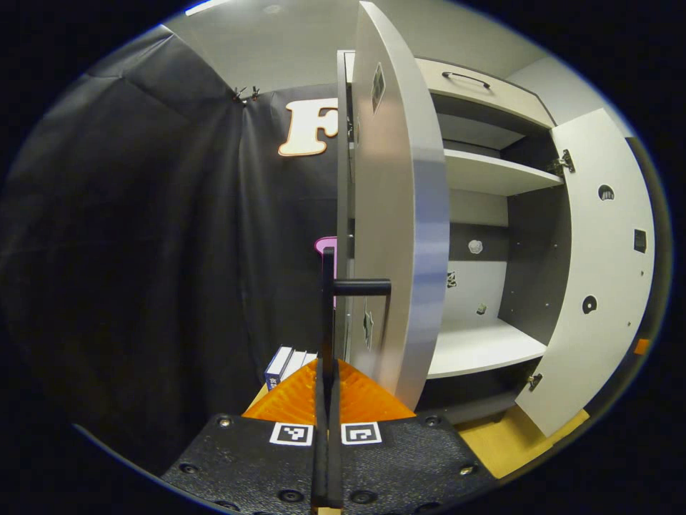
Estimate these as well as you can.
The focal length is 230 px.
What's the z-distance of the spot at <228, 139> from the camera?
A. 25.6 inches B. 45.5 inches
A
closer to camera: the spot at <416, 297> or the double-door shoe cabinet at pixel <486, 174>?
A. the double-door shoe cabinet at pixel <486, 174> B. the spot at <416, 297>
B
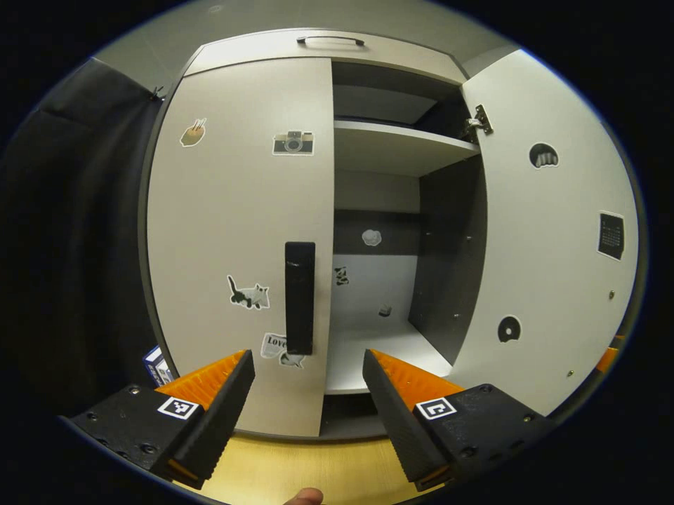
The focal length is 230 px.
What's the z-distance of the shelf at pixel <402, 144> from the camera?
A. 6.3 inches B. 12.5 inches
B
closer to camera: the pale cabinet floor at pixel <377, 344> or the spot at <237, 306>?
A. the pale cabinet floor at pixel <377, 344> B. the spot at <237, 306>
B
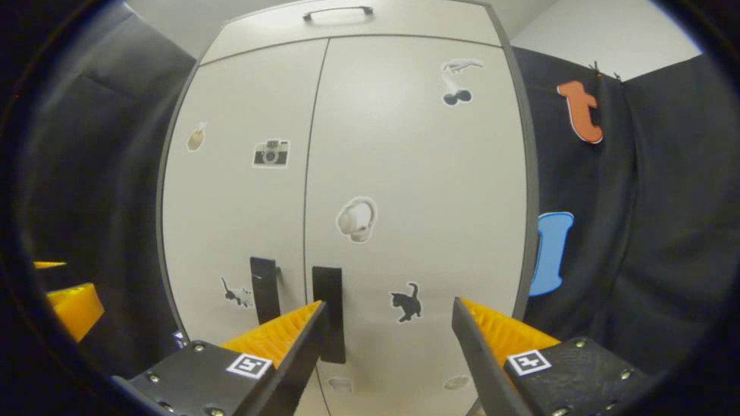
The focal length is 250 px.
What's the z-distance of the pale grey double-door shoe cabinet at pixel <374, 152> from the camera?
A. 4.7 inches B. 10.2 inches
B
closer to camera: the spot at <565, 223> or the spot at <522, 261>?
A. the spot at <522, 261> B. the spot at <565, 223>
A
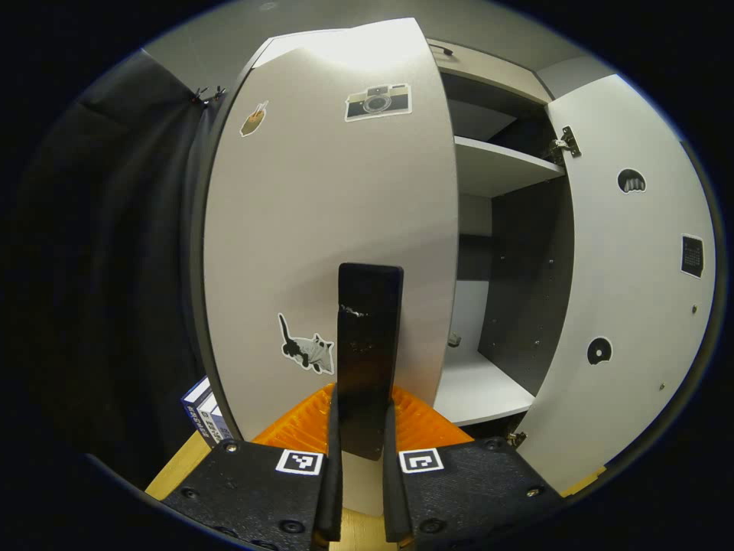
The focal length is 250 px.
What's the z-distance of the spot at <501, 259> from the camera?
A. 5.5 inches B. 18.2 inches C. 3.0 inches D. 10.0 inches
B
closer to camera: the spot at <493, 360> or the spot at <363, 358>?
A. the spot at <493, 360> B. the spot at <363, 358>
B
